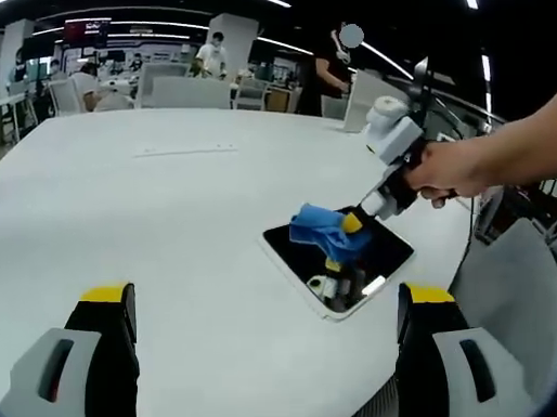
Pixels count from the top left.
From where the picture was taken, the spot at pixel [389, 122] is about 0.247 m away.
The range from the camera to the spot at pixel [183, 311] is 0.209 m.
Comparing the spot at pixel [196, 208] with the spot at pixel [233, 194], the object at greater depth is the spot at pixel [233, 194].
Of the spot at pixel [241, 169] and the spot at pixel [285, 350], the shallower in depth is the spot at pixel [285, 350].
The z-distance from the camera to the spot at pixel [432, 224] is 0.491 m.
